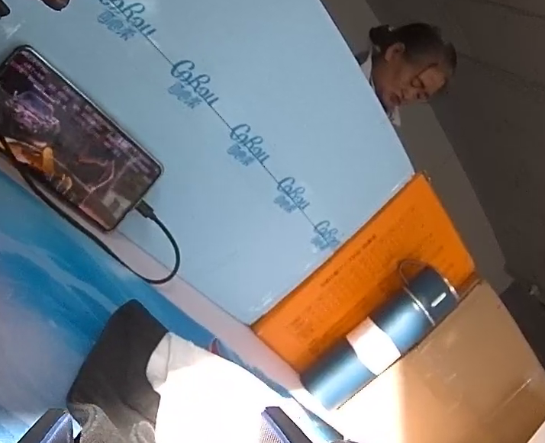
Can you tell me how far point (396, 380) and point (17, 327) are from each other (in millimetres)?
636

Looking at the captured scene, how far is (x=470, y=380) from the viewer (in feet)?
2.570

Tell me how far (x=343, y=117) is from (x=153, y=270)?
9.55 inches

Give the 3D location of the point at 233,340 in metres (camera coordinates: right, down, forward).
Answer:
(-0.037, 0.115, 0.543)

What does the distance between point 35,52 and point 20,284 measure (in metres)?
0.199

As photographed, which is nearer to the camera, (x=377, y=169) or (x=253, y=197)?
(x=253, y=197)

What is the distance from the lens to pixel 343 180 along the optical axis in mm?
616

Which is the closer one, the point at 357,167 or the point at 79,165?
the point at 79,165

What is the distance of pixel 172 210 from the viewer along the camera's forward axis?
517 mm

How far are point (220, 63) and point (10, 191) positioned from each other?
0.209m

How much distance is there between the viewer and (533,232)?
4852 mm

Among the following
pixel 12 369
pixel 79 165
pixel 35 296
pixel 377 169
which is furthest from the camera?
pixel 377 169

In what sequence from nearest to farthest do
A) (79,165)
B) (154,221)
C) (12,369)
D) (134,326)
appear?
(12,369), (134,326), (79,165), (154,221)

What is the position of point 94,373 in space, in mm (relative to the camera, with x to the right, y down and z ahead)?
(-78, 67, 236)

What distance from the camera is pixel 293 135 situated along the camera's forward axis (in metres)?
0.545

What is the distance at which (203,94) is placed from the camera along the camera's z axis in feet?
1.537

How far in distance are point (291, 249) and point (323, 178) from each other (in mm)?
92

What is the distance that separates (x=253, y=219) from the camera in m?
0.578

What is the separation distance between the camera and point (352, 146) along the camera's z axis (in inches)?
23.36

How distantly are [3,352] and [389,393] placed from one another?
2.159 feet

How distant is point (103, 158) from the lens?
0.430 metres

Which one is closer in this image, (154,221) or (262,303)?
(154,221)

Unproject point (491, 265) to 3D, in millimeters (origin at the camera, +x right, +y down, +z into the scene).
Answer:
(2384, 425, 5861)
